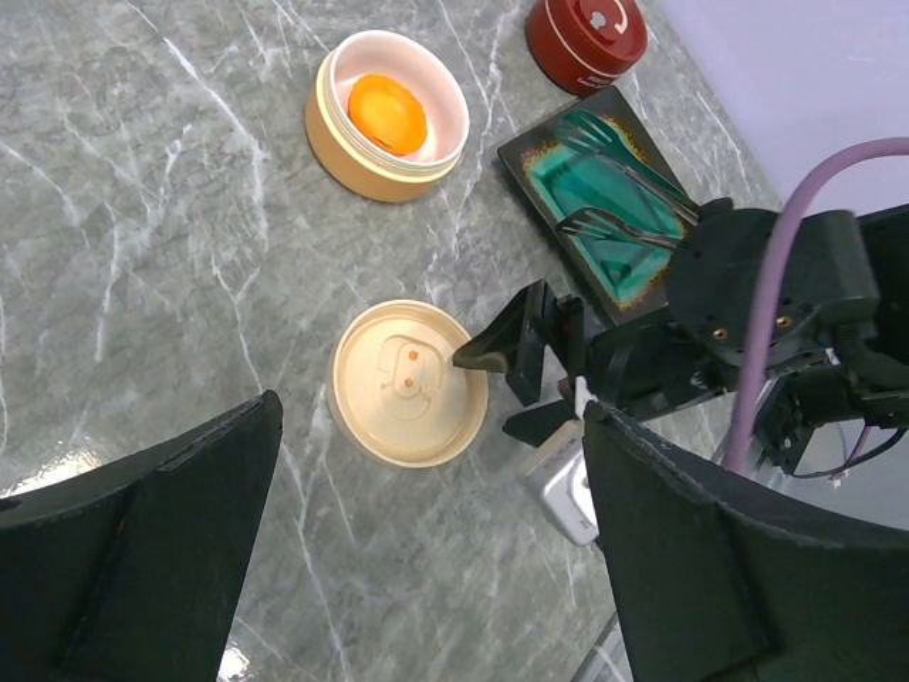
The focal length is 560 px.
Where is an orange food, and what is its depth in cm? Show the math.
Position in the image: (387, 112)
Endpoints: (357, 83), (419, 145)
Size in the image = √((419 − 357)² + (145 − 83)²) = 88 px
Physical size ≈ 6.1 cm
Depth = focal length × physical size / size in the image = 560 × 6.1 / 88 = 38.8 cm
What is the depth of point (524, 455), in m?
0.435
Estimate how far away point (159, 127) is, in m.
0.358
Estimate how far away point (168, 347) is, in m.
0.327
